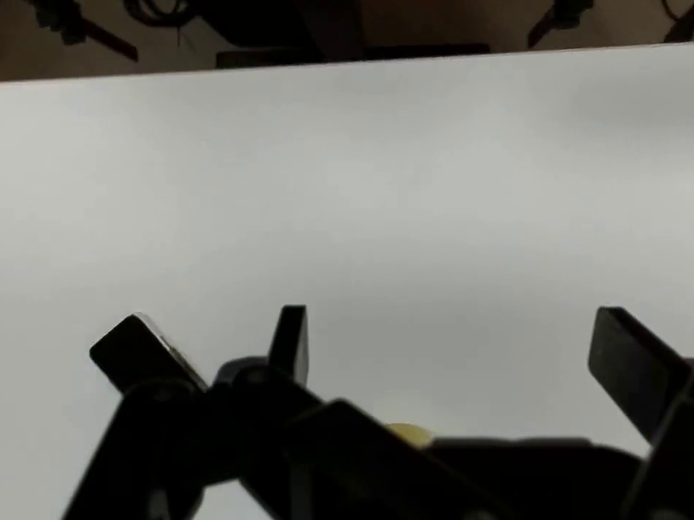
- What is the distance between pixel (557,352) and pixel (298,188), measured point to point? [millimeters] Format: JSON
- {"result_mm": 296}
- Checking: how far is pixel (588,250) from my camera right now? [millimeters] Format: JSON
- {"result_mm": 495}
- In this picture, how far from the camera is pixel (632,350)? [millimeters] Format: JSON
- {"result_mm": 136}
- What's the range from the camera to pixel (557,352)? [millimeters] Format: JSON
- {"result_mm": 511}
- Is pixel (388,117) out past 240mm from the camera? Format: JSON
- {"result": true}
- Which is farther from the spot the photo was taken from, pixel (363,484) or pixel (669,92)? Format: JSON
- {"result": "pixel (669,92)"}
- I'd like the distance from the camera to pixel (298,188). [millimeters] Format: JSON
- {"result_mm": 509}
